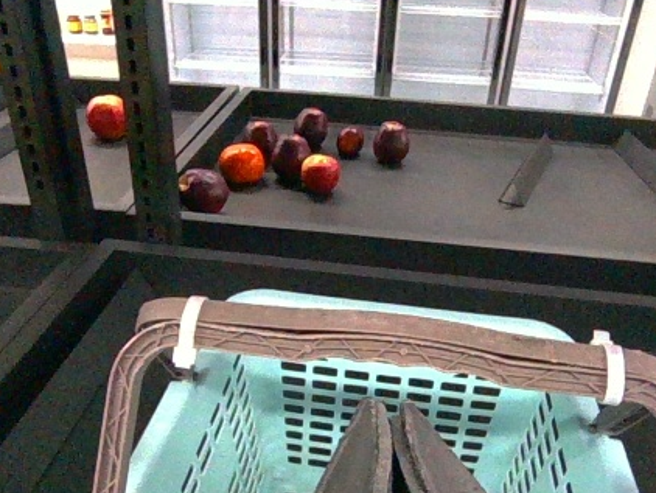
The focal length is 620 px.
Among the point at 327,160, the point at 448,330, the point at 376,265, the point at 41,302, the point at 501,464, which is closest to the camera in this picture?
the point at 448,330

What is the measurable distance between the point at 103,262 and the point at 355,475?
0.798 meters

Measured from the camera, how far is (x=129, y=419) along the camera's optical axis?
0.305 m

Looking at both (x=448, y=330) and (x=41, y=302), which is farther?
(x=41, y=302)

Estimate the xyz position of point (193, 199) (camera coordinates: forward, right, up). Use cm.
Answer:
(107.0, -23.0, 7.9)

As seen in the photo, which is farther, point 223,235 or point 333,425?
point 223,235

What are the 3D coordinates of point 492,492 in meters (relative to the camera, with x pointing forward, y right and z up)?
(0.553, 0.150, -0.225)

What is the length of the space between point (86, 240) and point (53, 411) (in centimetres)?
34.9

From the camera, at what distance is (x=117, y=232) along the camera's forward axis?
964 mm

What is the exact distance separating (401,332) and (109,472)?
0.162 m

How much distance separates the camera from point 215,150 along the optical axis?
131.3 centimetres

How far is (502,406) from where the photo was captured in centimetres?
50.6

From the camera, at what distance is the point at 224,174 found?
48.37 inches

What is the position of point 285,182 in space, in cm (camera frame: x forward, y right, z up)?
(126.0, -8.6, 12.7)

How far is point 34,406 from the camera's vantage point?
2.092 feet

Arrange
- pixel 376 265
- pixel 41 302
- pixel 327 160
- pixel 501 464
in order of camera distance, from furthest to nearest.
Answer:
pixel 327 160 → pixel 376 265 → pixel 41 302 → pixel 501 464

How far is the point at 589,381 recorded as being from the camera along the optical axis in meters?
0.285

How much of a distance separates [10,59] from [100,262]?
0.266m

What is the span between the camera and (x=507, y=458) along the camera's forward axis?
532 millimetres

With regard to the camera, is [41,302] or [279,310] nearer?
[279,310]

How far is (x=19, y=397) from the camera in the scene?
0.643m

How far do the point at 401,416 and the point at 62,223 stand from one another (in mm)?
874

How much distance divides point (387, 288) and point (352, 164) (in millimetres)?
597
